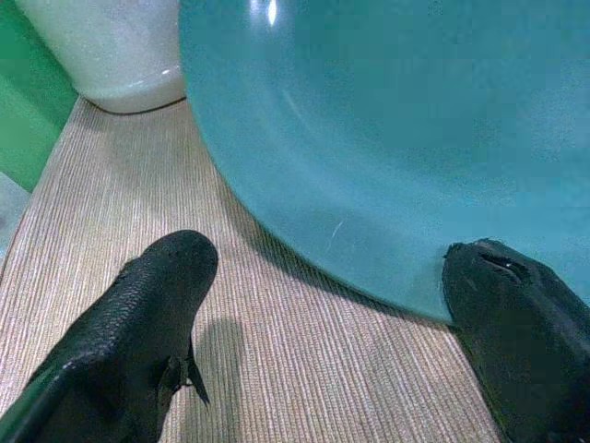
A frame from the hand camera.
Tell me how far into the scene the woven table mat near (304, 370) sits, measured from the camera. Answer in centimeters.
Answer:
roughly 10.7 cm
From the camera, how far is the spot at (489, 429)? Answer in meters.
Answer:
roughly 0.087 m
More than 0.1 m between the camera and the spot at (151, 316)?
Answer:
no
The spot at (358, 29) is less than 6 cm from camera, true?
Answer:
no
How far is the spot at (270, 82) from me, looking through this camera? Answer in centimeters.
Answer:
roughly 15.2 cm
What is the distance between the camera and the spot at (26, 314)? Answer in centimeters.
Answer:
roughly 14.6 cm
